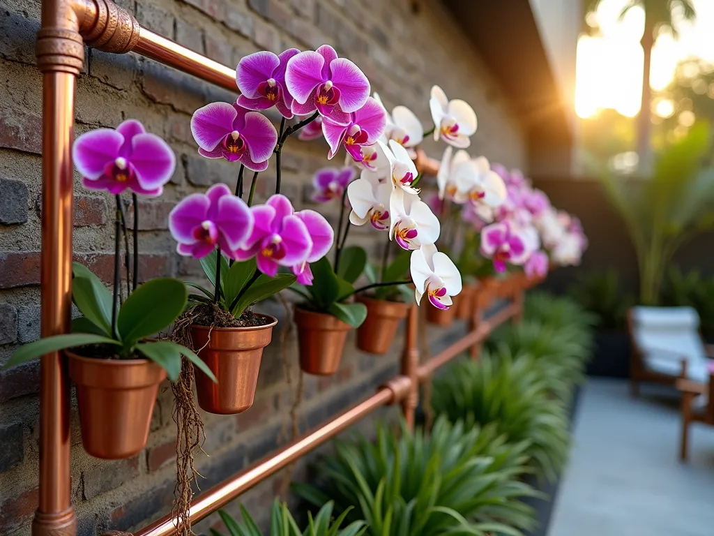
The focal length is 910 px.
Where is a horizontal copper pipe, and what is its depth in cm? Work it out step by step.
Position in the image: (467, 340)
Endpoints: (418, 376), (518, 304)
Size in pixels = √((518 - 418)² + (376 - 304)²) = 123 px
Real size ≈ 31.8 cm
Distance from the camera = focal length · real size / size in pixels = 910 · 31.8 / 123 = 235.3 cm
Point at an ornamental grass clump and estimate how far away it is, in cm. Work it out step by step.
Position in the image: (507, 406)
Endpoints: (449, 368), (569, 446)
Size in pixels = √((569 - 449)² + (446 - 368)²) = 143 px
Real size ≈ 35.6 cm
Distance from the camera = focal length · real size / size in pixels = 910 · 35.6 / 143 = 226.5 cm
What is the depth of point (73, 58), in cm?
113.6
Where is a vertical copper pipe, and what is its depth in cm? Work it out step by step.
Position in the image: (411, 366)
Endpoints: (409, 428), (412, 305)
Size in pixels = √((412 - 409)² + (428 - 305)²) = 123 px
Real size ≈ 24.4 cm
Distance from the camera = focal length · real size / size in pixels = 910 · 24.4 / 123 = 180.5 cm
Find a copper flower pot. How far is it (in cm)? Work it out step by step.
Position in the image: (115, 403)
Endpoints: (112, 360), (118, 458)
Size in pixels = √((118 - 112)² + (458 - 360)²) = 98 px
Real size ≈ 12.2 cm
Distance from the camera = focal length · real size / size in pixels = 910 · 12.2 / 98 = 113.3 cm
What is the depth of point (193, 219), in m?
1.132
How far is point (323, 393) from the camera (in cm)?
178.4
